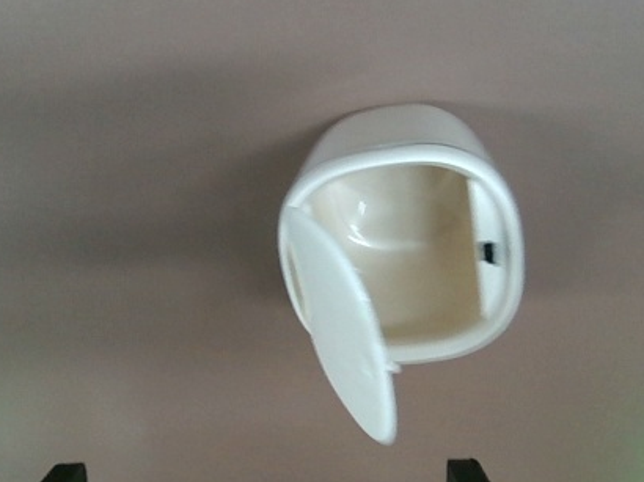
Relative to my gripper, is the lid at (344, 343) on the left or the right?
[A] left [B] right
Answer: [B]
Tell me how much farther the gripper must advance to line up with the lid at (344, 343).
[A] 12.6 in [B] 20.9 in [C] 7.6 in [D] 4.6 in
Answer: [C]
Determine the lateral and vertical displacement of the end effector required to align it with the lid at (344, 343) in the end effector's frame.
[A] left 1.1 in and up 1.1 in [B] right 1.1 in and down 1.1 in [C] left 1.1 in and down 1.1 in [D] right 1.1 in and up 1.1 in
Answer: [B]
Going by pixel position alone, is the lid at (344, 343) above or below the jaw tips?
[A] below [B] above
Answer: [B]
